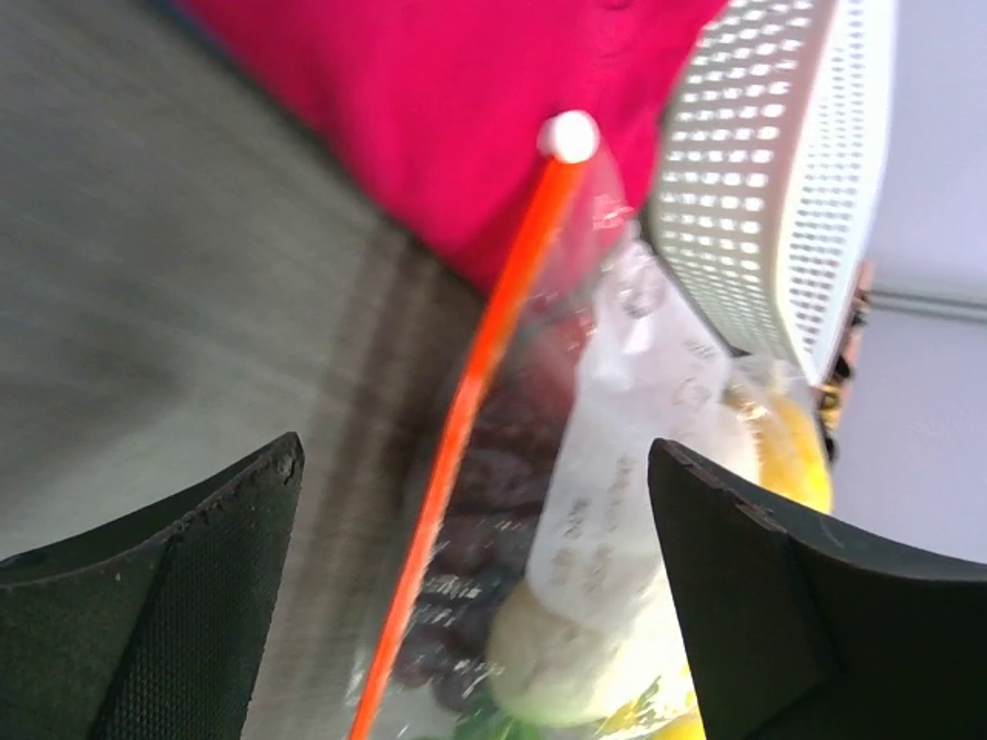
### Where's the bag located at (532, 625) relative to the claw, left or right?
Right

